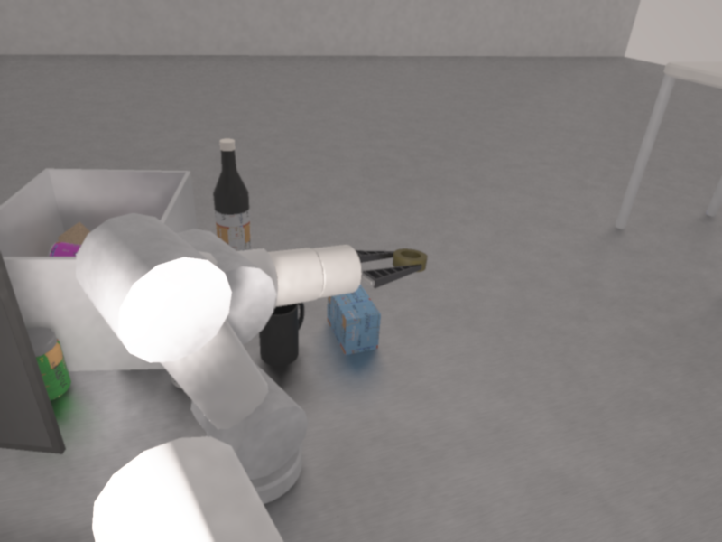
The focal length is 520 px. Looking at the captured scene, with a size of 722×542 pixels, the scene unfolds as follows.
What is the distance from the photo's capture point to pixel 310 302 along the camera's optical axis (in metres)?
1.12

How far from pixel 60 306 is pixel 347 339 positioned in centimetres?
47.7

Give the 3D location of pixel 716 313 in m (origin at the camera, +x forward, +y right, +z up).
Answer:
(1.173, 0.798, -0.096)

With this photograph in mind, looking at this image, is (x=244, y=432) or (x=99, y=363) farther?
(x=99, y=363)

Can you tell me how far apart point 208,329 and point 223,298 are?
3.5 centimetres

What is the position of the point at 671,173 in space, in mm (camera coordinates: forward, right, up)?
(2031, 1205, 377)

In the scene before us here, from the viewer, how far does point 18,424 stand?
606mm

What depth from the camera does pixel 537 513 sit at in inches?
28.00

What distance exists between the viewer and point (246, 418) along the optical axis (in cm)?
64.1

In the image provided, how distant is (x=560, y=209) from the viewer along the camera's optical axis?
165.7cm

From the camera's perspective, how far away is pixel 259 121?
92.94 inches

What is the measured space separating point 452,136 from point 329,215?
1035mm

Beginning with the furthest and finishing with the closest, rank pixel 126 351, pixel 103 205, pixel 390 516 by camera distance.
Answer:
pixel 103 205 > pixel 126 351 > pixel 390 516

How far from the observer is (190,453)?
361 mm

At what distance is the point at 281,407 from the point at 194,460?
0.30 meters

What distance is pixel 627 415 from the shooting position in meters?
0.88

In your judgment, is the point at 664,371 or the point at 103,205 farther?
the point at 103,205
